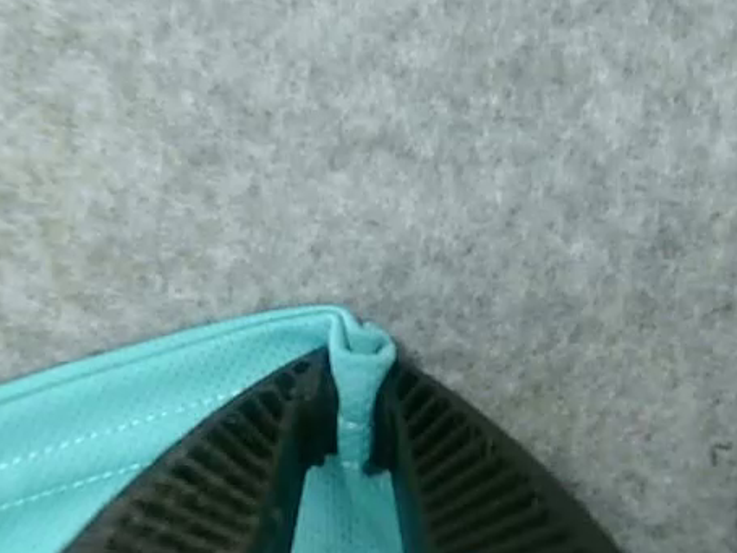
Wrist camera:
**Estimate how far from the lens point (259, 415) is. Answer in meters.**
0.109

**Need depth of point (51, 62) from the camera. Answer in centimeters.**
12.2

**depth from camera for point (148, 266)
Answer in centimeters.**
12.3

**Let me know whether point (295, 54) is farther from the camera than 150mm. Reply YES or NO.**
NO

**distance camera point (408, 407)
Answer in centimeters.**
11.2

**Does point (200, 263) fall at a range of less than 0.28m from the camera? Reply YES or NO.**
YES

